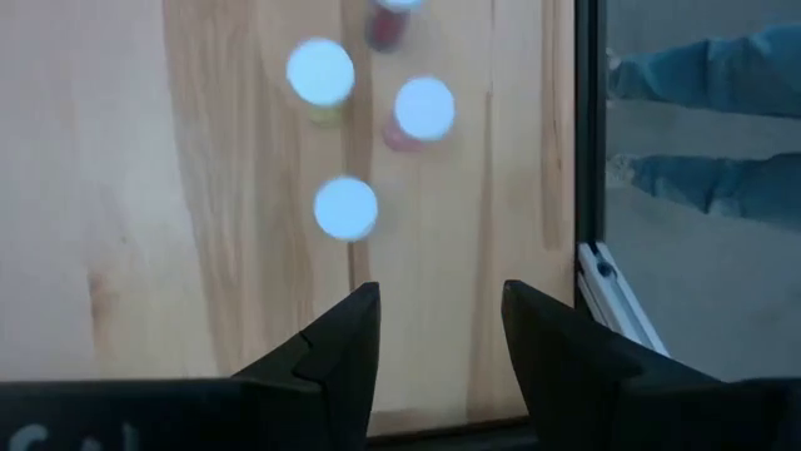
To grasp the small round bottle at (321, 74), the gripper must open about 25 millimeters.
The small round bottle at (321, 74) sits 161 millimeters from the camera.
